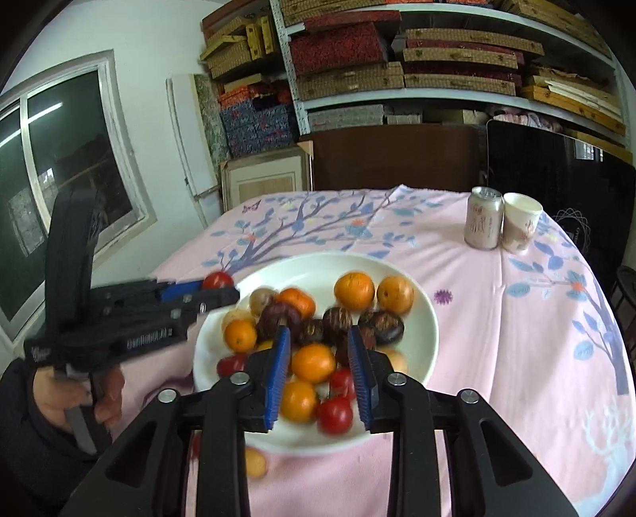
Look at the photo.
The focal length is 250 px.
Input: How far away from the viewer does the plate at (431,318) sit? Report lengths in cm. Round it. Digits only.
Output: 22
Input: How far away from the viewer does the surface at (465,311) sit? Report lengths in cm. Round it. Digits only.
Output: 25
Input: How far away from the viewer does the surface at (306,220) sit? Report lengths in cm. Round it. Digits only.
Output: 53
